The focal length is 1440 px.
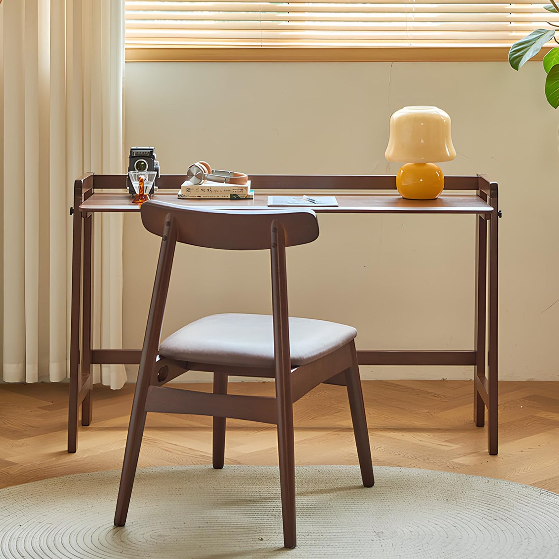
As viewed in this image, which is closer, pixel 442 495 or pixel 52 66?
pixel 442 495

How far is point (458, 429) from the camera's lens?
462 centimetres

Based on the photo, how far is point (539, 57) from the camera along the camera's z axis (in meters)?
5.34

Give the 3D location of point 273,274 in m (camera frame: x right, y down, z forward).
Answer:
(-0.01, -0.01, 3.08)

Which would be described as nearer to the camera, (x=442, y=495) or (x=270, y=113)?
(x=442, y=495)

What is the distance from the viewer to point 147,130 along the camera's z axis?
17.5ft

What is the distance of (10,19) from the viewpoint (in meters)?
5.00

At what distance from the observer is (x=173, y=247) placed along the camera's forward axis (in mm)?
3186

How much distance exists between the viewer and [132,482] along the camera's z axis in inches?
129

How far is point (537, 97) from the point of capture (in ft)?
17.6

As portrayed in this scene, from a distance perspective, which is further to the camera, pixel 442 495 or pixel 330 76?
pixel 330 76

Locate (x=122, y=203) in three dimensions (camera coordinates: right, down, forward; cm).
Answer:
(-46, -22, 425)

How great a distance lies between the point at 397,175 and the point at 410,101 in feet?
2.81

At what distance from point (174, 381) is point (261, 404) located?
2.52 meters

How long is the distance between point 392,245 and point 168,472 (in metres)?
1.88

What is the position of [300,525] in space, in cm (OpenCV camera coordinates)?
(5, 57, 335)

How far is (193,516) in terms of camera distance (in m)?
3.43

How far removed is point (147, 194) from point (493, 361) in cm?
116

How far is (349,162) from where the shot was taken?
542 centimetres

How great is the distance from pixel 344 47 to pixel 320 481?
2021mm

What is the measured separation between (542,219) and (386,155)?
121cm
